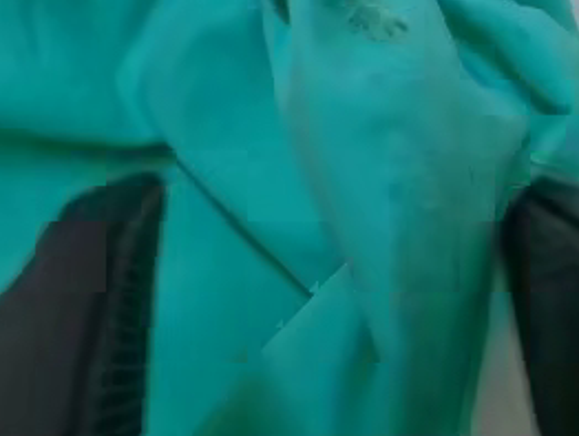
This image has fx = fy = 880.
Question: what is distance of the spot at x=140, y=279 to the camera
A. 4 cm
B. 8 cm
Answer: B.

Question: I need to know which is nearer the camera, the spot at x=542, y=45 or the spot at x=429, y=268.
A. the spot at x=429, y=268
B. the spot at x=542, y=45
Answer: A.

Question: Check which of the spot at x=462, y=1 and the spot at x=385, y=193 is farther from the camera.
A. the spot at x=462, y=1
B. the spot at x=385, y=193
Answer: A.

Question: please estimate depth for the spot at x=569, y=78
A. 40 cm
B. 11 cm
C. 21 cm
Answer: B.

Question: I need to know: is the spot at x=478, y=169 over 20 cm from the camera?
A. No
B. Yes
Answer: A.

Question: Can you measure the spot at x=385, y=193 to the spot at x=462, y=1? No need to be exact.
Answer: 4 cm.

